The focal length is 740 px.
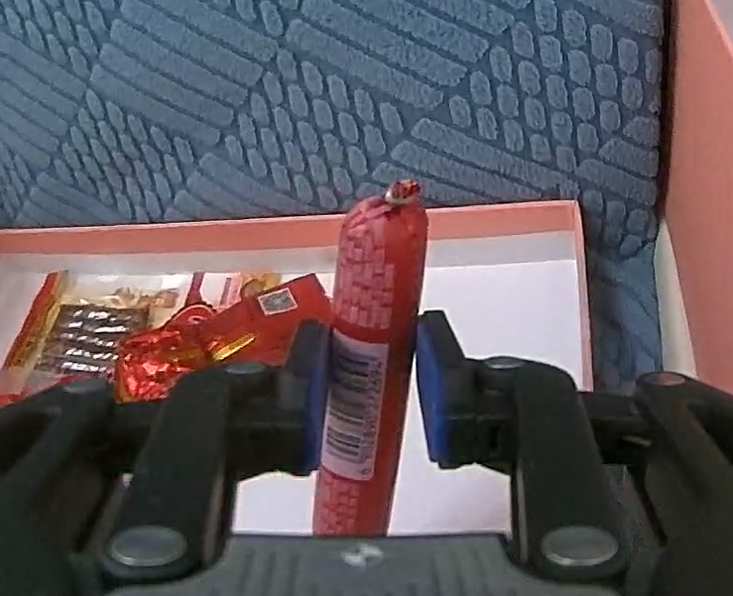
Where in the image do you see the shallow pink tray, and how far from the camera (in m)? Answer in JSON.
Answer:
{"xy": [256, 232], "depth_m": 0.323}

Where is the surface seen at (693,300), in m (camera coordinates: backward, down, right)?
(-0.238, 0.004, 0.112)

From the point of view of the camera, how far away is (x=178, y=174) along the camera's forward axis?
0.319 meters

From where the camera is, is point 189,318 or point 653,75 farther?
point 189,318

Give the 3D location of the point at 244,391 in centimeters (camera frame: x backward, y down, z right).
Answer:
(-9.6, 1.3, -1.6)

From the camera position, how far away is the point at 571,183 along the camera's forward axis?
274 millimetres

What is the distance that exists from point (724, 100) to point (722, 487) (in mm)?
143

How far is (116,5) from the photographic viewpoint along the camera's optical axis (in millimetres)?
258

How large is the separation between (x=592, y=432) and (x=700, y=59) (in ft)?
0.496

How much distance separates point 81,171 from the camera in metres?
0.329

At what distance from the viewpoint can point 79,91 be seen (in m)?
0.293

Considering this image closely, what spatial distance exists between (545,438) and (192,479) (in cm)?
3.8

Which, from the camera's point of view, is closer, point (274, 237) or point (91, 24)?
point (91, 24)

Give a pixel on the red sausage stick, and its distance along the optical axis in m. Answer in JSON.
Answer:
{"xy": [375, 339], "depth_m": 0.122}

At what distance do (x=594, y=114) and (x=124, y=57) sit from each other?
184 mm

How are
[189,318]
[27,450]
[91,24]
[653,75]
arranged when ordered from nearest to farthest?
1. [27,450]
2. [653,75]
3. [91,24]
4. [189,318]

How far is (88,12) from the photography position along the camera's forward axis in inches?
10.29

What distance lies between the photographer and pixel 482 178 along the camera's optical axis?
28.2cm

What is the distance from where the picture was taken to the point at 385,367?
12.4 centimetres
